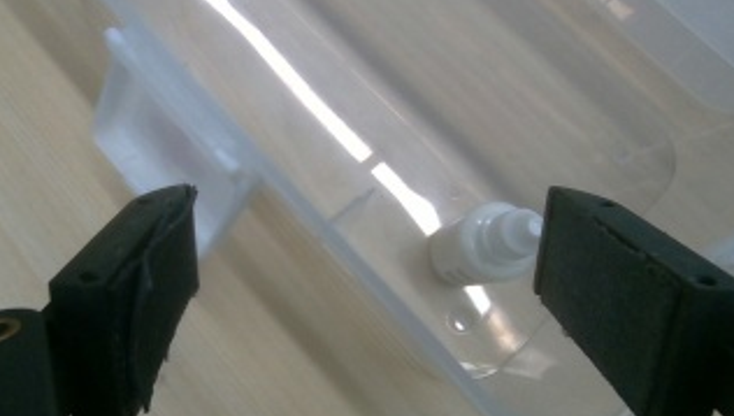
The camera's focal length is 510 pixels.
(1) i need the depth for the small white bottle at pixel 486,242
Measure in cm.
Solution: 18.9
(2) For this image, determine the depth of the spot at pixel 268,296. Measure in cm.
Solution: 23.5
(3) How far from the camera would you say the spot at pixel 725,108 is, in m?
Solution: 0.282
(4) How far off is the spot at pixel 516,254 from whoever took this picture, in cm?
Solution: 17.9
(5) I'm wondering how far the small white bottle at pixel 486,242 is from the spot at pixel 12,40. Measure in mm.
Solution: 255
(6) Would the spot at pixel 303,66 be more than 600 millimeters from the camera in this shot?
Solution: no
